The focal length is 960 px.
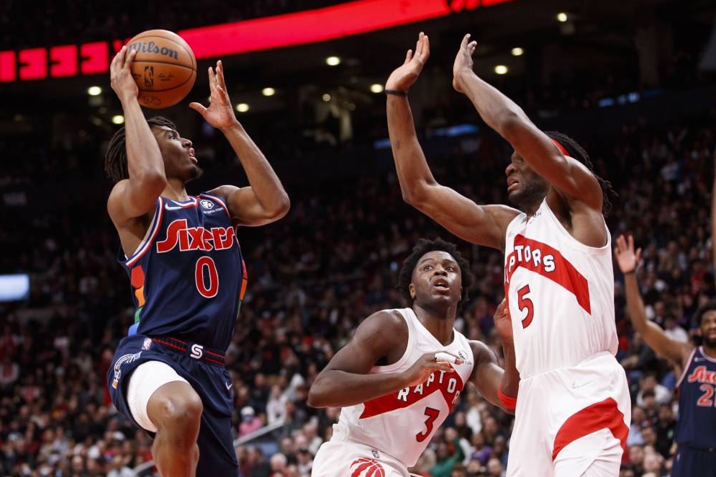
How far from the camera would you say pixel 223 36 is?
23.2 meters

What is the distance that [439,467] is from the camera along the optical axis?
37.6 feet

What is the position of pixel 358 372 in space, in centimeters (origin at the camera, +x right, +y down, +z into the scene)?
(0, 70, 509)

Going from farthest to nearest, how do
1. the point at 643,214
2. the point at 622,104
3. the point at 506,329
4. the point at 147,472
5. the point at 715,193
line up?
the point at 622,104
the point at 643,214
the point at 147,472
the point at 506,329
the point at 715,193

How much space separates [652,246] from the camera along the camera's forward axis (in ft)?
49.0

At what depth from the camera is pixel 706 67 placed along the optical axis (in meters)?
3.83

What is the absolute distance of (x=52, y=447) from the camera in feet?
54.3

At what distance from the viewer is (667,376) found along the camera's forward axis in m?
11.6

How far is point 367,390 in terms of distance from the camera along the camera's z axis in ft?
16.0

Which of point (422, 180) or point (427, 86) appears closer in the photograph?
point (422, 180)

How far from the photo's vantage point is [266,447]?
13.9 metres

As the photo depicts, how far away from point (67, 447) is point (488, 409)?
809 cm

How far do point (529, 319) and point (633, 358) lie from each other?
826cm

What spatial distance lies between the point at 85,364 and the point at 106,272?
4804 mm

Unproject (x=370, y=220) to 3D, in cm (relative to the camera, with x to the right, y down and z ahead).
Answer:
(30, -41, 2236)

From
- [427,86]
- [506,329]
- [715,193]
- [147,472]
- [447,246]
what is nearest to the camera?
[715,193]

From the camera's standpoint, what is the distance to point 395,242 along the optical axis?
20.5m

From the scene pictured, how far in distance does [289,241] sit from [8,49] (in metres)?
8.61

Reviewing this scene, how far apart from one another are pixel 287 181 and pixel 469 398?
1369cm

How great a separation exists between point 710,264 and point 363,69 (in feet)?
45.1

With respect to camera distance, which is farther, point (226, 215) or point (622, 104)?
point (622, 104)

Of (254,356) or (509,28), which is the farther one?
(509,28)

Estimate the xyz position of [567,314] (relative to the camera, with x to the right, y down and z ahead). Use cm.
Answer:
(93, 34, 428)
